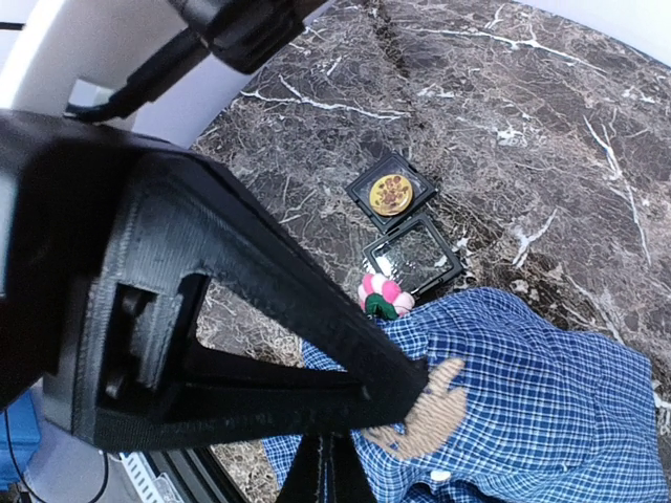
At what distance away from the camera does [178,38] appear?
0.070 metres

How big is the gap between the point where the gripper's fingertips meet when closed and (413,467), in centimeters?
11.6

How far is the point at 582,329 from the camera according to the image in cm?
24.4

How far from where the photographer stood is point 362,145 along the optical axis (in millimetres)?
396

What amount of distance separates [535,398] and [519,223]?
19.4 cm

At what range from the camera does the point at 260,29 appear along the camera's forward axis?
0.209 feet

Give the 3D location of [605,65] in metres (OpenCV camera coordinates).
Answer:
(0.338, -0.226, 0.302)

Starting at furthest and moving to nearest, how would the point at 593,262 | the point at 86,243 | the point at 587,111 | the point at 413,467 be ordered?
1. the point at 587,111
2. the point at 593,262
3. the point at 413,467
4. the point at 86,243

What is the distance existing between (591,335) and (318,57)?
49.6cm

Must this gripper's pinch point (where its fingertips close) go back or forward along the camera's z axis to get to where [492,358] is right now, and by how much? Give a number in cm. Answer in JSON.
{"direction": "forward", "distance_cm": 5.6}

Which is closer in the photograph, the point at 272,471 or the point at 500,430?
the point at 500,430

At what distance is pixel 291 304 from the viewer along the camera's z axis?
7.0 centimetres

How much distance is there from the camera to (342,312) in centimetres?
7.5

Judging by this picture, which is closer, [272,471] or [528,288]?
[528,288]

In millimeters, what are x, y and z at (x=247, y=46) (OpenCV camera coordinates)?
(-16, -43, 66)

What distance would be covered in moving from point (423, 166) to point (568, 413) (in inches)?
10.85

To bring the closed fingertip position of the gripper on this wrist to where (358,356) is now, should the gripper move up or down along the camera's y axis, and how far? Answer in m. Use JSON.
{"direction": "up", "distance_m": 0.028}

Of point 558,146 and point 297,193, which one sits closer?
point 558,146

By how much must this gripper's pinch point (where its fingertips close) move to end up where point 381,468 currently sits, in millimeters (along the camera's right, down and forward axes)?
(29, 65, 74)

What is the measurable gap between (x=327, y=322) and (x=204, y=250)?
2.9 centimetres

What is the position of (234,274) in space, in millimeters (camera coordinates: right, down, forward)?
(-17, 4, 64)

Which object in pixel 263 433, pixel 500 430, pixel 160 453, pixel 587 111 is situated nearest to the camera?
pixel 263 433

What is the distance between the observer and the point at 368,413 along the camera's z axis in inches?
3.37

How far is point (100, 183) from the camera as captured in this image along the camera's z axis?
4.7 cm

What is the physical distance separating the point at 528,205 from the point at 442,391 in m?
0.272

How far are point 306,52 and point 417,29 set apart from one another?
0.576 ft

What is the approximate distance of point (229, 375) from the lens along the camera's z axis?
8.6 cm
